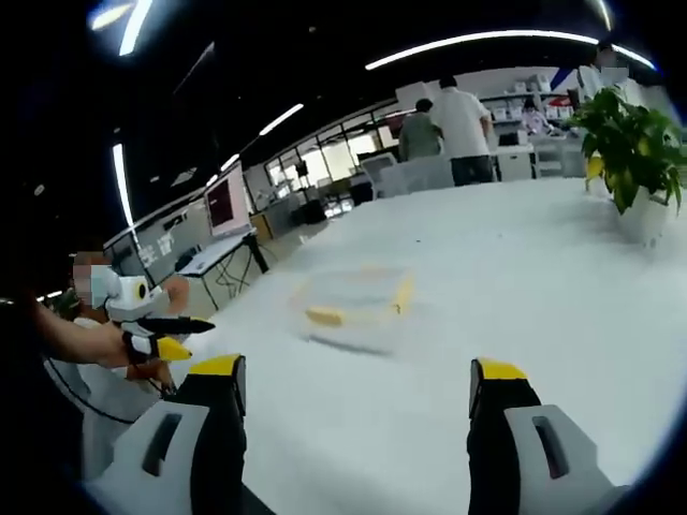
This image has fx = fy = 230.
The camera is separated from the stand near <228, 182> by 72.2 cm.
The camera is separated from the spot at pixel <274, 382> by 29.1 cm.
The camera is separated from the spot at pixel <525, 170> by 201.3 cm.
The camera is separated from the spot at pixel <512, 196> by 62.5 cm.
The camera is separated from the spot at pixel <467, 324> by 27.2 cm.
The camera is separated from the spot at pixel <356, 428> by 19.5 cm.
